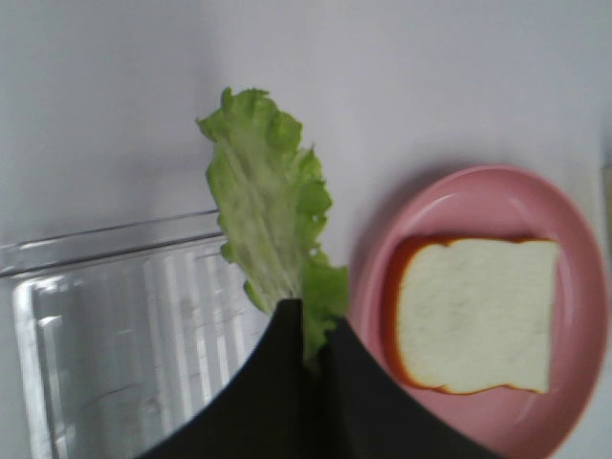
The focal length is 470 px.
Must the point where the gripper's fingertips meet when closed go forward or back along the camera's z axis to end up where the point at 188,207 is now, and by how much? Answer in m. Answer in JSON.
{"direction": "forward", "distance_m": 0.149}

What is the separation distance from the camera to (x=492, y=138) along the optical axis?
35.8 cm

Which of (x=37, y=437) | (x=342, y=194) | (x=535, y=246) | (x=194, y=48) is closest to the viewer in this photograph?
(x=37, y=437)

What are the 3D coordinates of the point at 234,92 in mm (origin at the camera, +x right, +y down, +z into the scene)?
(-42, -70, 283)

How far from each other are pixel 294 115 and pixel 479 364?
203mm

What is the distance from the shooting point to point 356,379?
0.080 m

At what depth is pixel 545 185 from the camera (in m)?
0.330

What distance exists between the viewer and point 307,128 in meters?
0.300

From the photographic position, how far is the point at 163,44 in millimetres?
269

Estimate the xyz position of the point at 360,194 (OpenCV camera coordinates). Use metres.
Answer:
(0.038, -0.009, 0.313)

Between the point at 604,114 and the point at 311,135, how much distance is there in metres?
0.275

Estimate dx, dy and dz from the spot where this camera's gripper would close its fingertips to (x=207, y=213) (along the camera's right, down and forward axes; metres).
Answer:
(-0.056, -0.029, 0.153)

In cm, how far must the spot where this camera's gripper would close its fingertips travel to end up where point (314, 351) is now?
2.6

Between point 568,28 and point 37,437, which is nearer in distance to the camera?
point 37,437

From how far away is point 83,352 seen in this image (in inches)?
9.68

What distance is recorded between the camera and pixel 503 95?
0.363 meters

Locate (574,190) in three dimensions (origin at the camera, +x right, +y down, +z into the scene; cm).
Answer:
(22.0, -1.4, 38.9)

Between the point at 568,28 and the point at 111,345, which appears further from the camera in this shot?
the point at 568,28

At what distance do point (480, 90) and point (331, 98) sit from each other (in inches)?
4.90

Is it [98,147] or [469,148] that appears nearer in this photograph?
[98,147]

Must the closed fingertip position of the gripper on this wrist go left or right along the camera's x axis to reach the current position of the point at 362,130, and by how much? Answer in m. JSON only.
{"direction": "right", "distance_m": 0.039}

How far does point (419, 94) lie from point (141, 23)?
18.7 centimetres

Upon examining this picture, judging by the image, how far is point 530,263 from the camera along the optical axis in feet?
1.089

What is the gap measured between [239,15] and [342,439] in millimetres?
271

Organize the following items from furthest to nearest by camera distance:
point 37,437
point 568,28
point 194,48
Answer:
point 568,28 → point 194,48 → point 37,437

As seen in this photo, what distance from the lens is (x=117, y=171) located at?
0.841 feet

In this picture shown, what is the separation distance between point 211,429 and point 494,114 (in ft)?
1.143
